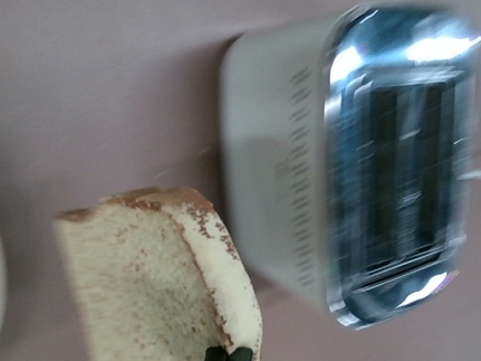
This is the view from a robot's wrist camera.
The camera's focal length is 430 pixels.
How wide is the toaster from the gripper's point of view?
Approximately 22.2 cm.
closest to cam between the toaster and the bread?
That's the bread.
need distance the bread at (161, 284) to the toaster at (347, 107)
Approximately 18.3 cm.
